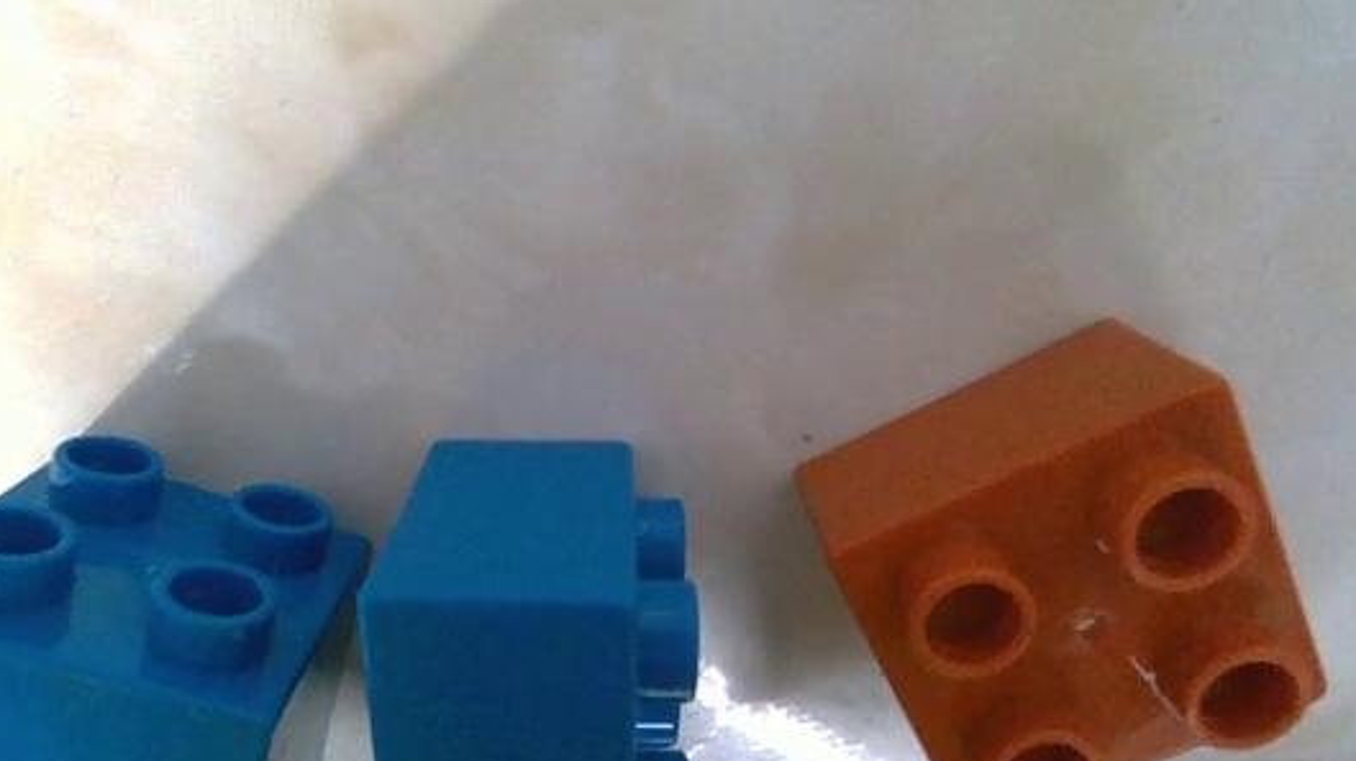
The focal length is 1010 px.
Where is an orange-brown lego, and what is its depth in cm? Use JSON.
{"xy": [1054, 549], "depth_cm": 7.8}
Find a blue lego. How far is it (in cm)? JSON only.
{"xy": [526, 605], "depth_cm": 6.7}
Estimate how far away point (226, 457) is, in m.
0.098
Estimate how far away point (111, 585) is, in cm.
8.2
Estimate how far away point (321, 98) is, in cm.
8.5
